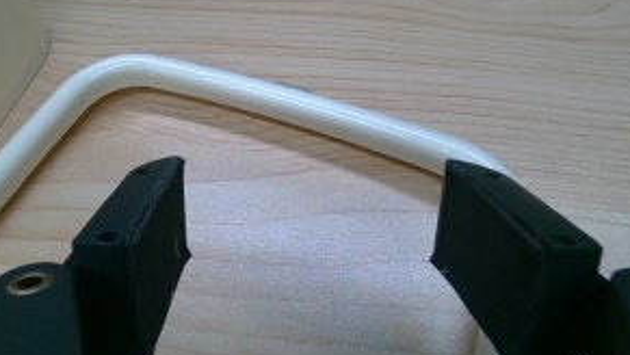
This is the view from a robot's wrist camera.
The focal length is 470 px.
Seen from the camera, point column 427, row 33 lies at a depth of 18.7 cm.
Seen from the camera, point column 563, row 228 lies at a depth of 7.5 cm.
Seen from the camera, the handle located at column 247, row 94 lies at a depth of 16.0 cm.
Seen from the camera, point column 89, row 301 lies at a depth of 6.7 cm.
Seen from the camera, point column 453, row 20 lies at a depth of 19.0 cm.
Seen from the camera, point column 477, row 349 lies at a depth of 12.2 cm.
